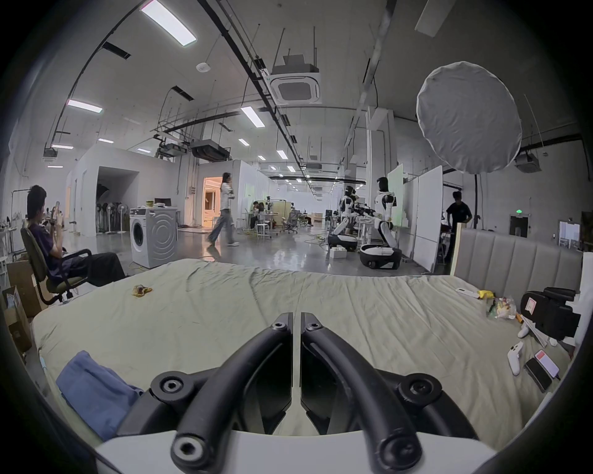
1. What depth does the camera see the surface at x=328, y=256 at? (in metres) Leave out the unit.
3.612
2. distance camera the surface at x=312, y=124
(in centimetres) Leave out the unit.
623.9
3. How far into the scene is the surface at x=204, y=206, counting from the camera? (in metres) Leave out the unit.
6.736
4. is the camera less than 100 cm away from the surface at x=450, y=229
No.
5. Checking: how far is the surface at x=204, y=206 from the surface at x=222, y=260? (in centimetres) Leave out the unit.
481.3
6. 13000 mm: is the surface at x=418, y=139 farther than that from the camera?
No.
